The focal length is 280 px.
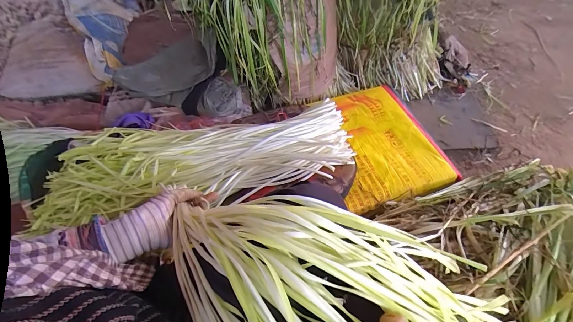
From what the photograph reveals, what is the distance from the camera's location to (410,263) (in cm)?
26.6

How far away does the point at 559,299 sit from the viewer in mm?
332

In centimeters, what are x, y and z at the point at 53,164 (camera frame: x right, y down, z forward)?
(-49.3, 0.7, 59.1)

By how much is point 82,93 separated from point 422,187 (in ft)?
4.534

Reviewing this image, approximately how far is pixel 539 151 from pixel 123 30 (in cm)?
189.0

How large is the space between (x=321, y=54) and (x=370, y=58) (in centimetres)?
28.7

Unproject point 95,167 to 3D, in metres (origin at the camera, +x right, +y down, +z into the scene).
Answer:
(-0.378, 0.012, 0.553)

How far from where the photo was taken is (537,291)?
34.6 cm

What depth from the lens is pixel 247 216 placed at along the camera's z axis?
29.0 centimetres

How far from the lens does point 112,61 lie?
1.306 m

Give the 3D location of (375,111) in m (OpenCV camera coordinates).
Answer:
(0.236, -0.132, 0.740)

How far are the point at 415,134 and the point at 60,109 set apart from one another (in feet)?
3.993

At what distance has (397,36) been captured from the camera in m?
0.865

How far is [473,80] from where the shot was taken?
3.505 ft

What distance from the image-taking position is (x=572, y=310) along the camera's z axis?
0.327 meters

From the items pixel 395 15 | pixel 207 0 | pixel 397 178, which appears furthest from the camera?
pixel 395 15

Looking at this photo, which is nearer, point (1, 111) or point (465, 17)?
point (1, 111)

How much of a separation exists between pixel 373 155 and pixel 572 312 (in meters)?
0.384

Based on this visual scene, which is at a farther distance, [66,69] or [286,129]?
[66,69]

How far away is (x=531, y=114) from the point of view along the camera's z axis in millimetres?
963

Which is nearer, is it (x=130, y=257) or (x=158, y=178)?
(x=130, y=257)

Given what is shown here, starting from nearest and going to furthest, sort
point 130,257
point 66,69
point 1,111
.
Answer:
point 130,257 < point 1,111 < point 66,69

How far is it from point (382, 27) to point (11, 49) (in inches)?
60.02
